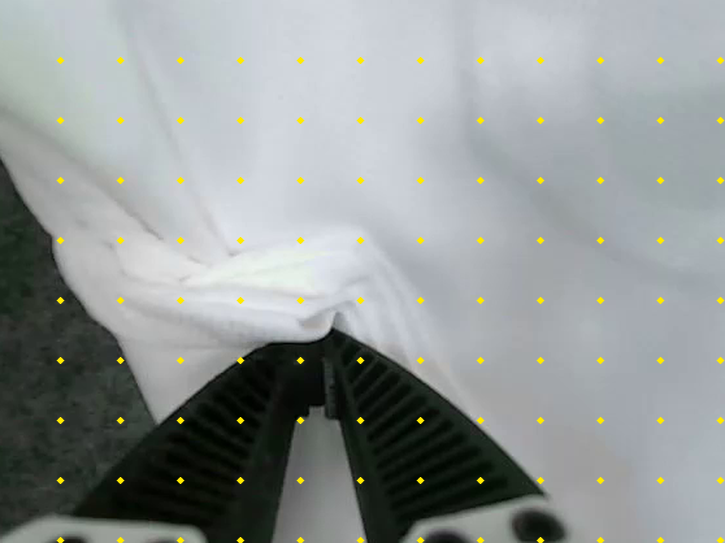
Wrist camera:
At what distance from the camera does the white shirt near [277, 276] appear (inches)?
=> 4.5 inches.
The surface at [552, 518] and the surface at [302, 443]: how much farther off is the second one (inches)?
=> 2.2 inches.
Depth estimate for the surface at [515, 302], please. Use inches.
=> 4.8 inches.
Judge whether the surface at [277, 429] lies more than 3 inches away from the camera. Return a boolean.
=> True
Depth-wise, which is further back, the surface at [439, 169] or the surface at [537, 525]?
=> The surface at [439, 169].
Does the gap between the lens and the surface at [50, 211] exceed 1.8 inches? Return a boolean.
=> True
